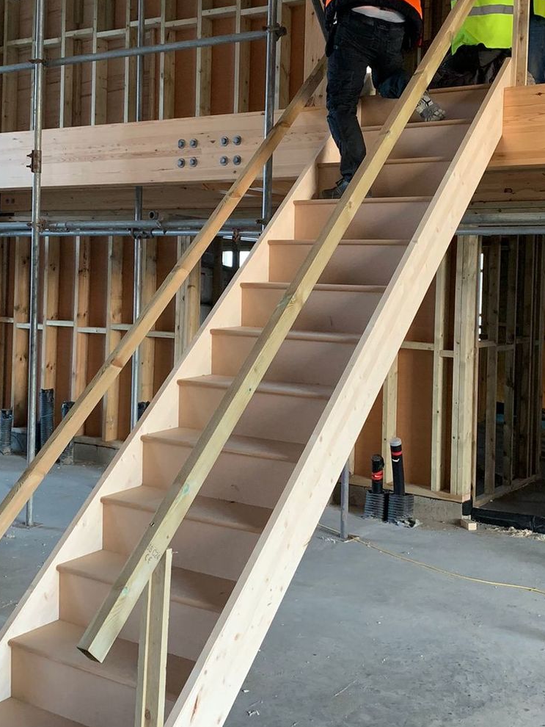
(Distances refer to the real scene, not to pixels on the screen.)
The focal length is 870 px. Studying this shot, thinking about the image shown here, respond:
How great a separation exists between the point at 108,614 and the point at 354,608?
10.3ft

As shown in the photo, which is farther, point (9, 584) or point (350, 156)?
point (9, 584)

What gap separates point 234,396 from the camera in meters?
3.03

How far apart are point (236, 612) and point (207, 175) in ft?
12.2

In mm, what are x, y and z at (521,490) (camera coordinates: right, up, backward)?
(2539, -1291, -8882)

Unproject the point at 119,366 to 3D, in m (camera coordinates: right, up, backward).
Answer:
(-0.71, -0.01, -4.11)

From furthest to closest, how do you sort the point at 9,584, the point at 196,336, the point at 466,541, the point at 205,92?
the point at 205,92, the point at 466,541, the point at 9,584, the point at 196,336

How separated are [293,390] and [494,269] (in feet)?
14.9

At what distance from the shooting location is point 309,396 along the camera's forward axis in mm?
3947

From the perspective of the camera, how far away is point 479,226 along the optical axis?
6.08 m

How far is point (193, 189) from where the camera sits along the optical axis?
7666mm

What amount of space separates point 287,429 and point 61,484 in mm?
5057

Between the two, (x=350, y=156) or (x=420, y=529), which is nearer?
(x=350, y=156)

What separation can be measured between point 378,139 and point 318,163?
1.27m

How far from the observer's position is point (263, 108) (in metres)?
8.04

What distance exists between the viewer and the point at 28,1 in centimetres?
948

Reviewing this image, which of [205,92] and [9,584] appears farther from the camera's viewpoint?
[205,92]

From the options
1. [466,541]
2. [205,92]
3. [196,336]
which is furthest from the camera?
[205,92]

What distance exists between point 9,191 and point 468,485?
5.71 m

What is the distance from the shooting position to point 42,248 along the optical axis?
31.5 ft

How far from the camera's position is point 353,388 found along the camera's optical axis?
3.56 meters

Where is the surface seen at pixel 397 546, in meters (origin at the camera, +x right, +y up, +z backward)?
(0.97, -1.40, -6.78)

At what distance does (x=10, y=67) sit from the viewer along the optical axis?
672 cm
